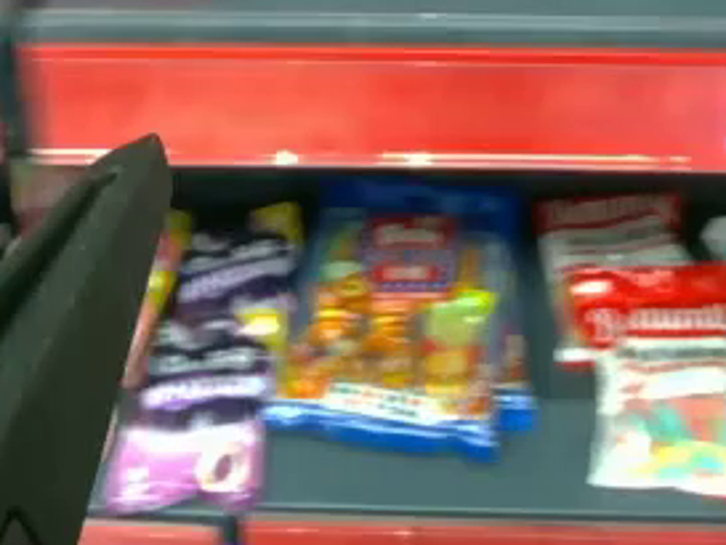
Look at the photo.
Operator: I want to know how far the spot at (392, 94) is from the camera. I need it in mm. Number only.
Robot: 267
Operator: Less than 40 millimeters from the camera: is that where the spot at (19, 317) is?
Robot: No
Operator: How much more depth does the spot at (708, 275) have than the spot at (682, 155)? I need it in mm. Number only.
Robot: 342
Operator: distance from camera to the spot at (248, 131)? I need it in mm. Number only.
Robot: 279
Operator: Tell me if the spot at (477, 62) is nearer to the camera than 380 millimeters.
Robot: Yes
Operator: i need the depth for the spot at (323, 179)
I need it in mm. Number only.
Robot: 699
